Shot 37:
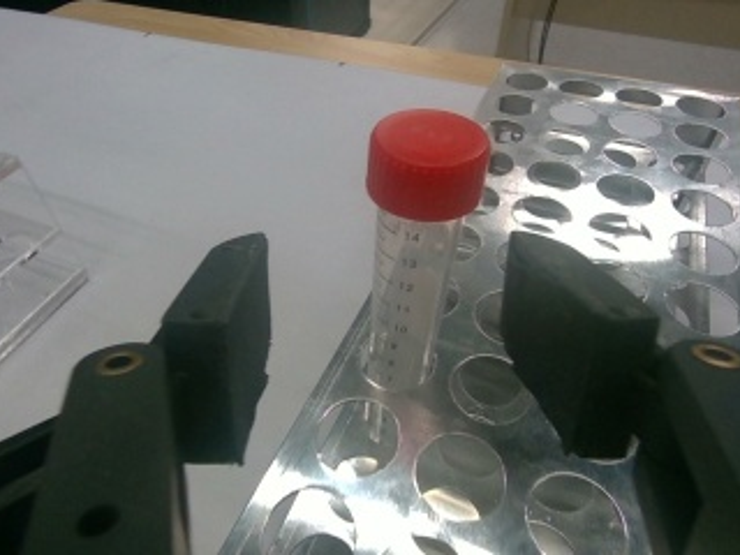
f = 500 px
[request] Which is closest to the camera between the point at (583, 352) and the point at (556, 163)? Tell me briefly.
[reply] Going with the point at (583, 352).
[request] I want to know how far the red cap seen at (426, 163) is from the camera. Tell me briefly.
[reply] Roughly 0.08 metres.
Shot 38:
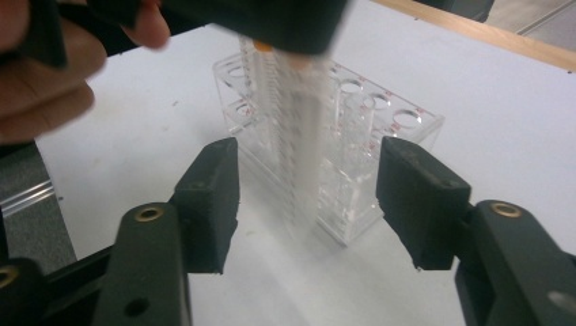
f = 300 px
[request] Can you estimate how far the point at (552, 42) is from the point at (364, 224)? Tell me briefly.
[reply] It comes to 2.26 metres.
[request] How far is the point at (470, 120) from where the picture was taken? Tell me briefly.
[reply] The depth is 0.29 metres.
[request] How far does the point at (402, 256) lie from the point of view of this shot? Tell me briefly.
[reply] Close to 0.20 metres.
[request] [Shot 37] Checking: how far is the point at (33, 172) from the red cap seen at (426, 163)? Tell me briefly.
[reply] That's roughly 0.32 metres.
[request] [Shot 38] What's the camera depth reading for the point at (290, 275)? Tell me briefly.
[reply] Around 0.19 metres.
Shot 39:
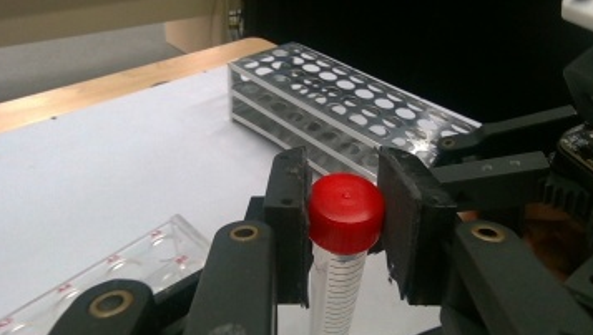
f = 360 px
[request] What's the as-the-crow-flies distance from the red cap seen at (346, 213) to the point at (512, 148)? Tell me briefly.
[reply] That's roughly 0.10 metres.
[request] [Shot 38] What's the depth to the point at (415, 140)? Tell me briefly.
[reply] 0.17 metres.
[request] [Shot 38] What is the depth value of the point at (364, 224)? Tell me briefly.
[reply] Around 0.21 metres.
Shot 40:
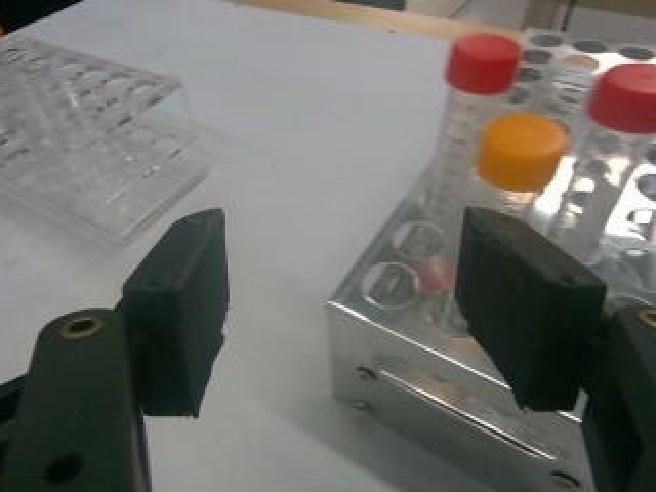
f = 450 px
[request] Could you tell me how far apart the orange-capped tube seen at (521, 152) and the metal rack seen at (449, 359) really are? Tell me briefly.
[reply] 0.06 metres or so.
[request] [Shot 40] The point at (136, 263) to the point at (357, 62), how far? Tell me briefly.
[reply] Estimated: 0.28 metres.
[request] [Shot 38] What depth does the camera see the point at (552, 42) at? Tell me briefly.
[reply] Roughly 1.72 metres.
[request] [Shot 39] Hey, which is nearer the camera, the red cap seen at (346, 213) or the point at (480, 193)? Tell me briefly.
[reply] The red cap seen at (346, 213) is closer to the camera.
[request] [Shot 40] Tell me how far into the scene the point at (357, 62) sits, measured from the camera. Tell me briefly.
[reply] Estimated at 0.42 metres.
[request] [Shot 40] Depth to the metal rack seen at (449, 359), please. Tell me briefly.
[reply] Depth: 0.14 metres.
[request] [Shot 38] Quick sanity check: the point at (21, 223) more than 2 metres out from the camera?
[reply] no
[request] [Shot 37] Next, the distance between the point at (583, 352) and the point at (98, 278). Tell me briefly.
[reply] They're about 0.24 metres apart.
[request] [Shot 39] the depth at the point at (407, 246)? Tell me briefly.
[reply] About 0.08 metres from the camera.
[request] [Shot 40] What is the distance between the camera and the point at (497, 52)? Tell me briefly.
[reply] Estimated at 0.13 metres.
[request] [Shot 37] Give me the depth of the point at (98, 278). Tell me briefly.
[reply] Somewhere near 0.25 metres.
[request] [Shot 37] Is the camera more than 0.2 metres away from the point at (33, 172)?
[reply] yes
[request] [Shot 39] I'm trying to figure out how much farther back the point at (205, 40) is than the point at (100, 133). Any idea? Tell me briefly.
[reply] Around 1.53 metres, I think.
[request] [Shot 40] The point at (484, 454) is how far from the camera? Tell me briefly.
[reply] Maybe 0.16 metres.
